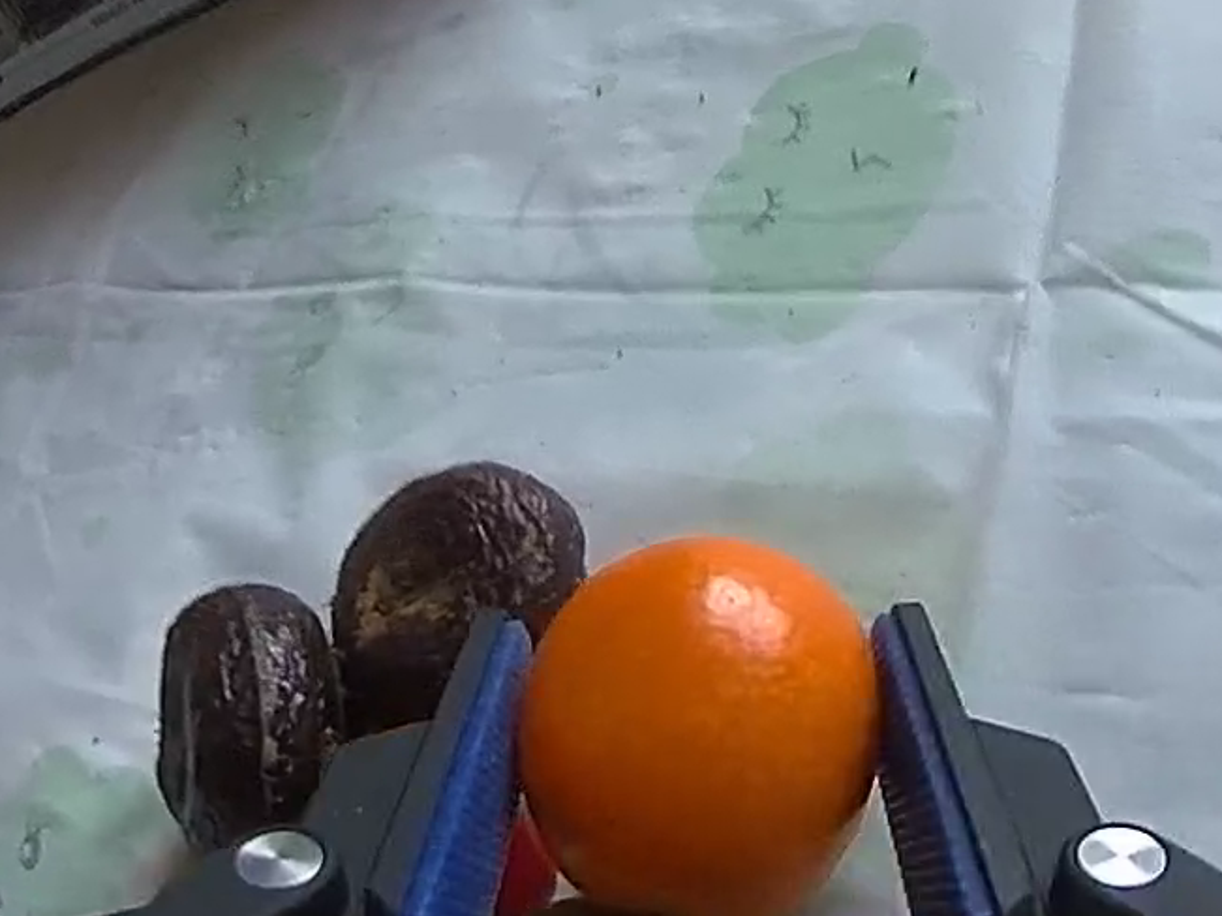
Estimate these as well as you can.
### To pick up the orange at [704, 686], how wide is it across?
About 1.3 in, judging by the image.

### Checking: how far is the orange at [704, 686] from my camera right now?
It's 3.9 in away.

